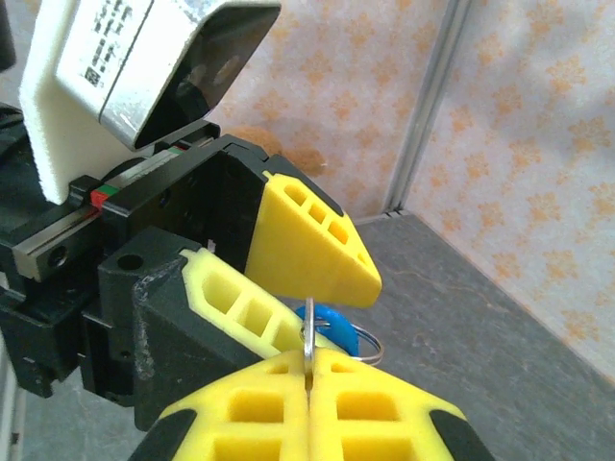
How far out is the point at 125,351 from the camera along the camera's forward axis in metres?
0.108

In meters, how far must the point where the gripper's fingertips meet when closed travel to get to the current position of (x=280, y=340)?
0.014

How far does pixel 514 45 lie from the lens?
59.9cm

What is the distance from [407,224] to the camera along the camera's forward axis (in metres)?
0.797

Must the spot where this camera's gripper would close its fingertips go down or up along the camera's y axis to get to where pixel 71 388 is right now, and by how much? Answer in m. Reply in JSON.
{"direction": "down", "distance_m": 0.145}

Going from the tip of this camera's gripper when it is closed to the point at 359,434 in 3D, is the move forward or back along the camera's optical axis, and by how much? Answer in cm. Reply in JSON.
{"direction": "back", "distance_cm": 3.4}

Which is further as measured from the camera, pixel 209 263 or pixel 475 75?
pixel 475 75

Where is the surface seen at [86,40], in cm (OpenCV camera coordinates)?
(-5.2, -4.3, 8.6)

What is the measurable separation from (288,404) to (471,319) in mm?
601

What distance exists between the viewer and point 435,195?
790mm

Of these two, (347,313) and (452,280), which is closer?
(347,313)

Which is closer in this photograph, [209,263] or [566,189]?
[209,263]

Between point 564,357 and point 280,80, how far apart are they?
61.2 centimetres

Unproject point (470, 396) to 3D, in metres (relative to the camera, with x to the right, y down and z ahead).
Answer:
(0.207, 0.220, 0.484)

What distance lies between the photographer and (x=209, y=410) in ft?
0.213

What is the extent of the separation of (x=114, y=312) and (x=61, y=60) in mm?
64

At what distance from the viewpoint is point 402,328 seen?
0.560 meters

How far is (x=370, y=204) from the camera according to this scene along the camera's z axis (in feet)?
2.861

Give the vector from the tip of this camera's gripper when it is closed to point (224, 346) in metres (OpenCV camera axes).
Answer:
(-0.021, -0.007, -0.005)

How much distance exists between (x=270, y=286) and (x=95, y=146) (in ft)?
0.287

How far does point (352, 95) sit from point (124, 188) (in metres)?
0.621

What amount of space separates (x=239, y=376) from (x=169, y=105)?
0.228 feet

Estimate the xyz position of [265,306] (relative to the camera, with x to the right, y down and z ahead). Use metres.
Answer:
(-0.013, 0.022, 0.104)

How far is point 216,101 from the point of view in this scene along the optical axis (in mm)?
126

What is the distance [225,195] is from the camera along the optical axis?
153 millimetres

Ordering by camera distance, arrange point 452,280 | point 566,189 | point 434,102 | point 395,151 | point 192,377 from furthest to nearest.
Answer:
point 395,151
point 434,102
point 452,280
point 566,189
point 192,377

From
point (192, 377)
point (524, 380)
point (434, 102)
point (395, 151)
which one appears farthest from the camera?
point (395, 151)
